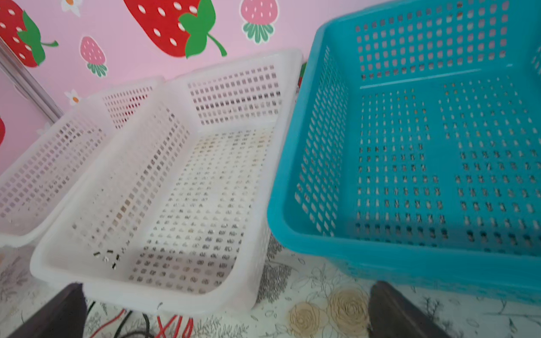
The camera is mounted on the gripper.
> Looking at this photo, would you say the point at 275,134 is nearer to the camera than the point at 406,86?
Yes.
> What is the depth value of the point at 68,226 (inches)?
12.6
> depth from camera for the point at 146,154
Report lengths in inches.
16.9
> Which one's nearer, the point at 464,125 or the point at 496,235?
point at 496,235
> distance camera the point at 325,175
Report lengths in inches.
12.5
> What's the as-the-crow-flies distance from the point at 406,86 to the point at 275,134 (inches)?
9.7
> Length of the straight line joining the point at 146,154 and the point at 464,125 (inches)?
16.5
